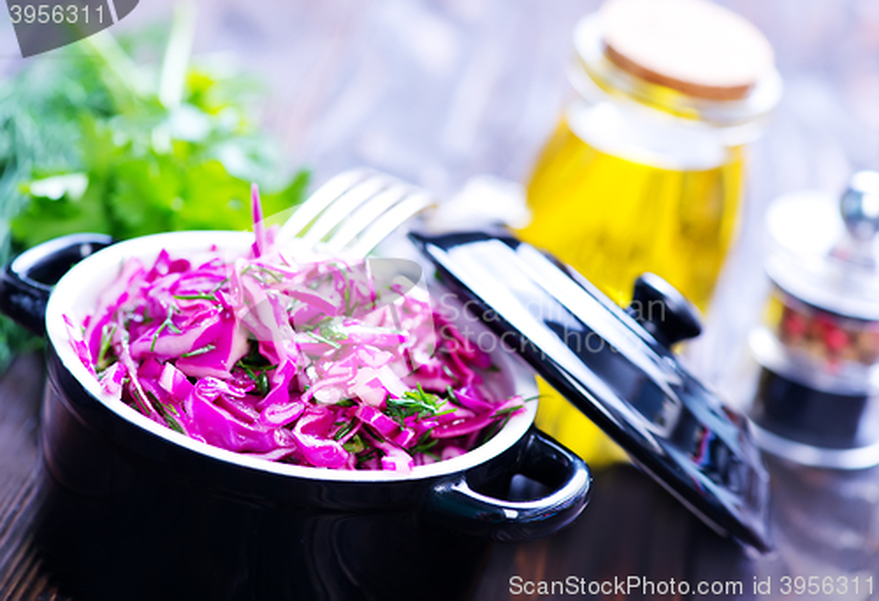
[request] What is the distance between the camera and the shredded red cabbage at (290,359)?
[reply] Roughly 27.8 cm from the viewpoint.
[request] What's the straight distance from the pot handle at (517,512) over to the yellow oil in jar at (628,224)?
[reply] roughly 13.4 cm
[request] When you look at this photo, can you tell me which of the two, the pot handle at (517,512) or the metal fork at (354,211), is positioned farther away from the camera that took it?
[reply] My answer is the metal fork.
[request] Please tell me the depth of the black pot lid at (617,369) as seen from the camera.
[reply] Close to 29.4 cm.
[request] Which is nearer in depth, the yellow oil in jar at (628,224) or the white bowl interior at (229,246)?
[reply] The white bowl interior is nearer the lens.
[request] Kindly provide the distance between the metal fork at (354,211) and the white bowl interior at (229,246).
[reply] About 4.2 cm.
